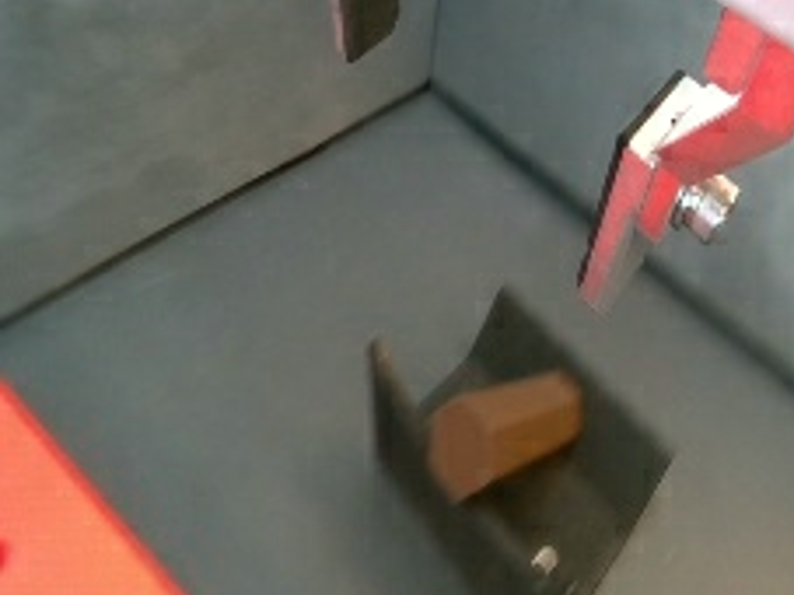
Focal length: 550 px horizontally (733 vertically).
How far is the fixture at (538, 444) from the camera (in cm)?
27.4
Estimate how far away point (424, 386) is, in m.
0.341
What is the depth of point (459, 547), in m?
0.261
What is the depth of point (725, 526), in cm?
29.7
